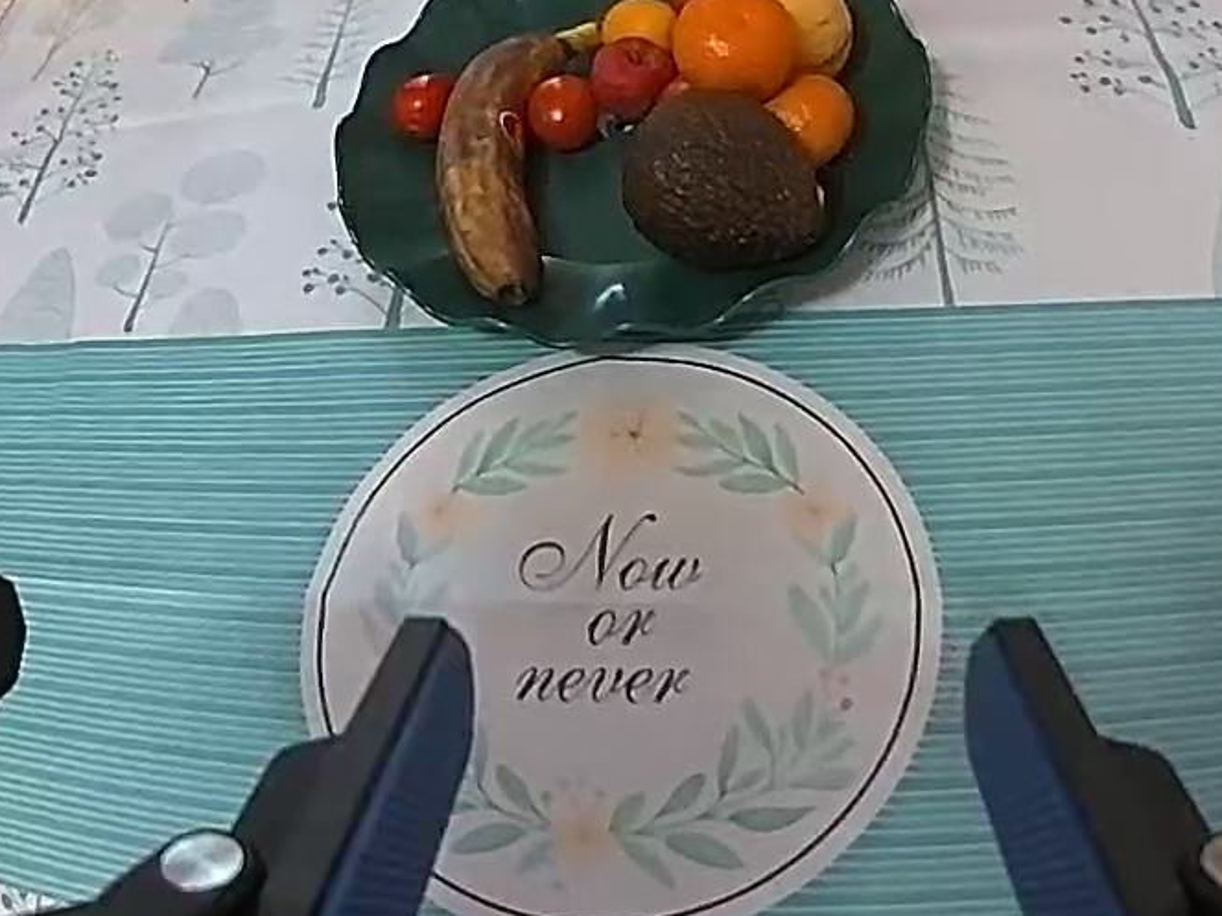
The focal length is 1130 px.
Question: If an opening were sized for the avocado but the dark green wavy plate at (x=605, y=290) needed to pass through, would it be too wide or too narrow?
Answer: too narrow

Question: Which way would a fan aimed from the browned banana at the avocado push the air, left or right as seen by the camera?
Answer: right

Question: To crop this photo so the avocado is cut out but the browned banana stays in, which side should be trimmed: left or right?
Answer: right

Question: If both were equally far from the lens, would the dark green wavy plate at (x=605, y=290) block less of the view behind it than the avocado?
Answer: no

